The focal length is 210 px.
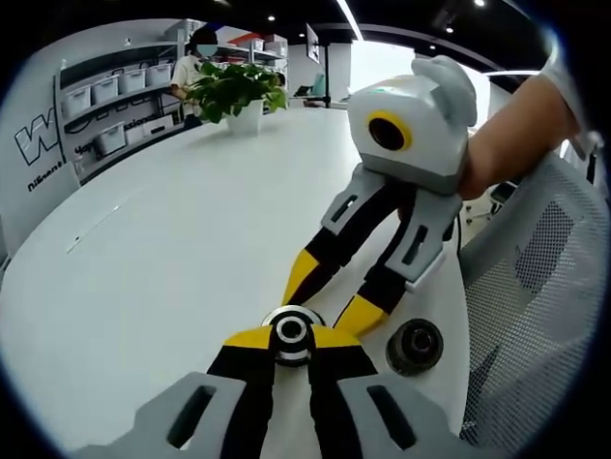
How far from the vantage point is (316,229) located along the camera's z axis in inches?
9.32

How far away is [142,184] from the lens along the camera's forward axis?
38.0 centimetres

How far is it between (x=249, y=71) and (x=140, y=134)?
1.95 metres

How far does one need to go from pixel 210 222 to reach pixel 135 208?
0.20 meters

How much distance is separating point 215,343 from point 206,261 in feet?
0.30

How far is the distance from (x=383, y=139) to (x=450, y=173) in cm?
4.4

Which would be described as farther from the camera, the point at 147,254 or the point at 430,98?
the point at 147,254

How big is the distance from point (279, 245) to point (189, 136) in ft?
3.01

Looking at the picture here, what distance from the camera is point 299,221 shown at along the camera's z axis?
0.25 m

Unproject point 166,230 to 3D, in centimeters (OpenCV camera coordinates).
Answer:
(-18.9, 0.1, 23.5)

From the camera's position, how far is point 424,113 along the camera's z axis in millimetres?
78

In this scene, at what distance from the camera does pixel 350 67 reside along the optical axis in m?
3.64

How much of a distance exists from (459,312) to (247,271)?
210mm

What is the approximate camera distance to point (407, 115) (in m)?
0.08

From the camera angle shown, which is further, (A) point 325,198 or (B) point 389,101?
(A) point 325,198

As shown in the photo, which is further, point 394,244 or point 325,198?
point 325,198

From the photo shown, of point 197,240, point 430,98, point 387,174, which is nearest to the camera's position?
point 430,98

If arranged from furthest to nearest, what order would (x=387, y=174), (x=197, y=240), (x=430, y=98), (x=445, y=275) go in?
(x=197, y=240), (x=445, y=275), (x=387, y=174), (x=430, y=98)

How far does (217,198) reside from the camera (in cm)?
29.8

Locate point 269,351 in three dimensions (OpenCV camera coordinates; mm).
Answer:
(-16, 55, 80)

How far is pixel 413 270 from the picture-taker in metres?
0.10

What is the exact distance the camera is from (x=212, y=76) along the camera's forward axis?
536 millimetres

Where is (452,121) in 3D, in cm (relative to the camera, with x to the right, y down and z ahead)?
(8.2, -6.1, 8.1)
